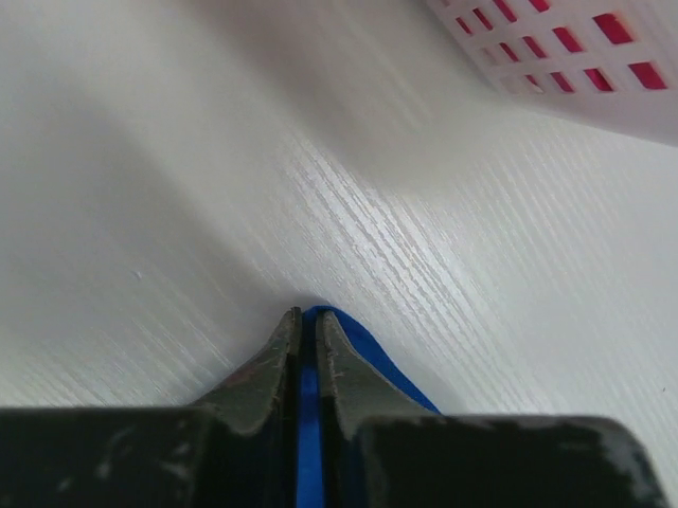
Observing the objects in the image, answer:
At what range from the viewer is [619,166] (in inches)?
6.67

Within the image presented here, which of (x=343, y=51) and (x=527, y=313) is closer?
(x=343, y=51)

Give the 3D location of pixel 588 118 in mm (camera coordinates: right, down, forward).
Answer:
(59, -32, 110)

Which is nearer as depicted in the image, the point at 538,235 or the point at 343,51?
the point at 343,51

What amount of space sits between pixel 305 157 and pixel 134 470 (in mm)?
121

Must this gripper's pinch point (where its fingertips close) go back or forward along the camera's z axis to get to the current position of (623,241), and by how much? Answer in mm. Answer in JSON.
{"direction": "forward", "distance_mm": 26}

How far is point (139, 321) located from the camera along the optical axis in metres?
0.14

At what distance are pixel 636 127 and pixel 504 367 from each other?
10.1 cm

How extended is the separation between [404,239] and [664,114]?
8.2 centimetres

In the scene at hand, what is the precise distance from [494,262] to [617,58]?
9.0cm

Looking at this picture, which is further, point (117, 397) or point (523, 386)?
point (523, 386)

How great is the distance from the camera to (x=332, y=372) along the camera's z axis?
9.3 cm

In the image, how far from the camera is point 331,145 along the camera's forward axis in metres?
0.14

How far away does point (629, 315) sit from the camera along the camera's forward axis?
181 mm

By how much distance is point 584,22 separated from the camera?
82 mm

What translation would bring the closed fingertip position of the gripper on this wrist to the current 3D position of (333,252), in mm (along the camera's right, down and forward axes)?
(7, -22, 1)

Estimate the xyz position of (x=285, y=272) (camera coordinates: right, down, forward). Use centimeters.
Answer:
(-1.7, 0.6, 14.7)

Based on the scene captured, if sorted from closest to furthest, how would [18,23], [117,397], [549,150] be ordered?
[18,23] < [117,397] < [549,150]

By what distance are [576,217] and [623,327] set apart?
50mm

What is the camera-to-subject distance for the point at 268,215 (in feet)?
0.47

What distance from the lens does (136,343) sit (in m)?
0.14

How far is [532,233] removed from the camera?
165 millimetres

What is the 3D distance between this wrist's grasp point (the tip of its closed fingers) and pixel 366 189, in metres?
0.05

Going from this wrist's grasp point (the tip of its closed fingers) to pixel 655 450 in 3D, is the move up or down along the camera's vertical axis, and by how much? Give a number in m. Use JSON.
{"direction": "down", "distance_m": 0.061}

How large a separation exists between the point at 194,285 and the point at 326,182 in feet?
0.17

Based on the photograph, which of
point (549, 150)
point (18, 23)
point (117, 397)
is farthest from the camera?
point (549, 150)

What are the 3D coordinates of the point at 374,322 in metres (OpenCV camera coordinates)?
(0.012, 0.023, 0.157)
